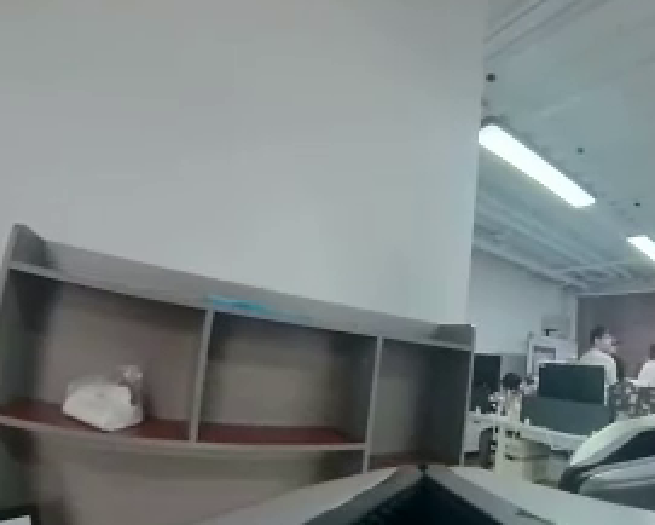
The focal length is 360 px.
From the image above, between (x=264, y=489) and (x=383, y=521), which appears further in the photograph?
(x=264, y=489)

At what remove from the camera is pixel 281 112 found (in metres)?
0.805

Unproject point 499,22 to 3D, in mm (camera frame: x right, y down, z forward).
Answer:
(804, -1240, 1525)

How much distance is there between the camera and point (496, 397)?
2.806 metres

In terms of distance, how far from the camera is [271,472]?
686 mm

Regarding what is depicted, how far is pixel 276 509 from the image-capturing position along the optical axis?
81mm

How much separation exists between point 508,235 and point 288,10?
12.146 feet

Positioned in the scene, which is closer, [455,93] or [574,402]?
[455,93]

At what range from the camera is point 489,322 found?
406.0 centimetres

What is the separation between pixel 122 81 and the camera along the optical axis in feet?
2.225

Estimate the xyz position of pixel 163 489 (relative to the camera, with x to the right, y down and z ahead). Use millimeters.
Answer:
(-321, 409, 606)

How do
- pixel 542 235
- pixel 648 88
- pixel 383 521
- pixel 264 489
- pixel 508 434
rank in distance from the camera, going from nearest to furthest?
pixel 383 521 → pixel 264 489 → pixel 648 88 → pixel 508 434 → pixel 542 235

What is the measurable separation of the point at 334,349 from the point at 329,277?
0.157m

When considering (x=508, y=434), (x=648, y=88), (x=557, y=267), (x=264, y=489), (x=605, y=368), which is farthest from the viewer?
(x=557, y=267)

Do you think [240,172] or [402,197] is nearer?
[240,172]

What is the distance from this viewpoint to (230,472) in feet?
2.152

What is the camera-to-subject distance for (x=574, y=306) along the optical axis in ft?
14.779

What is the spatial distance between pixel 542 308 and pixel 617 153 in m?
2.940

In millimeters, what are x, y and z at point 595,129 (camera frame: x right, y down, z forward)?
(1781, -957, 1981)

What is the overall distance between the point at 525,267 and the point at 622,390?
248.5cm

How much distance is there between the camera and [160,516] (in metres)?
0.594

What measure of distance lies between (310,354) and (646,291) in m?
5.388

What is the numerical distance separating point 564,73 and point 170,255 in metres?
2.164
